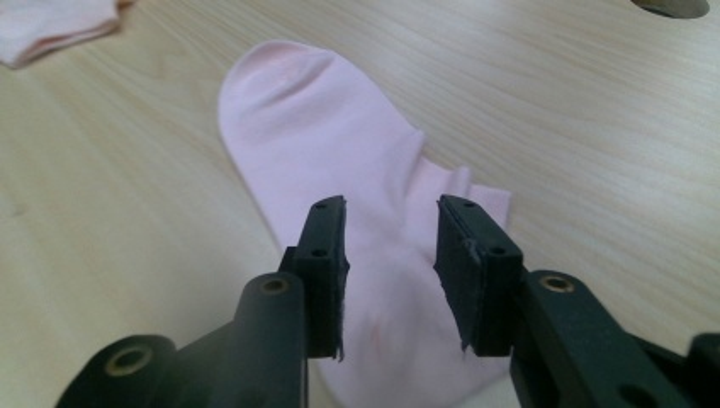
- Depth comparison between the spot at pixel (610,155) and the spot at pixel (675,70): which is farther? Tell me briefly.
- Probably the spot at pixel (675,70).
- Camera-to-spot at pixel (165,311) range? [cm] Answer in a sentence.
- Its depth is about 13.0 cm.
- Taking depth into account, what's the distance between the spot at pixel (359,359) and the spot at pixel (146,160)? [cm] Tell me briefly.
- Looks like 13.1 cm.
- Give me the depth of the spot at pixel (226,298). [cm] Answer in a sentence.
- I'd estimate 13.2 cm.
- Camera distance of the spot at pixel (359,359)? [cm] Answer in a sentence.
- I'd say 12.0 cm.
- Report the point-to-point distance between the spot at pixel (675,211) and the spot at pixel (610,155). [cm] Answer in a sentence.
- That's roughly 3.4 cm.
